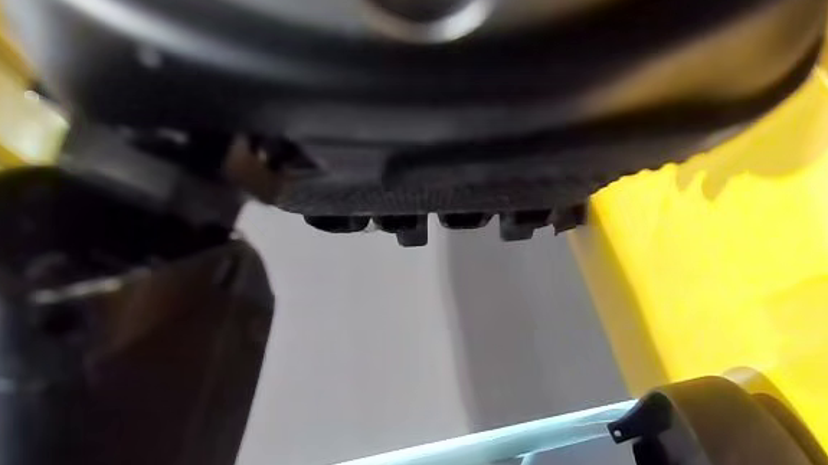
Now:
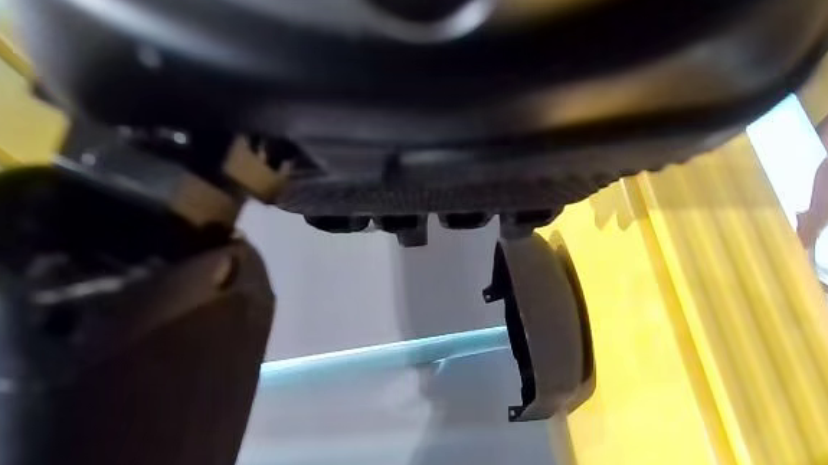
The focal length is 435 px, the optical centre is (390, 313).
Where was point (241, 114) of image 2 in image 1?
on the gripper
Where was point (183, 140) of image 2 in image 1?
on the gripper
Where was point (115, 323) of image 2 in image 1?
on the gripper
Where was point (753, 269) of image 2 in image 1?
out of view
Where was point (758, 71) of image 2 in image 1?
on the gripper
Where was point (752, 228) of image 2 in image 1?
out of view
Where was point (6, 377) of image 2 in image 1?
on the gripper
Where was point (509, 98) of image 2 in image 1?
on the gripper
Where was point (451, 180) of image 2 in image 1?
on the gripper
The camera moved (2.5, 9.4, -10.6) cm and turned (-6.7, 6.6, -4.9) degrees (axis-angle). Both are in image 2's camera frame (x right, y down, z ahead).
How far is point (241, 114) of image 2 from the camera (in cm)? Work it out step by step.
Same point in image 1: it moves with the camera, so can't triangulate
Depth by eye ≈ 5.1 cm
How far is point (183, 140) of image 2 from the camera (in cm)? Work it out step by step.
Same point in image 1: it moves with the camera, so can't triangulate
Depth by eye ≈ 5.4 cm
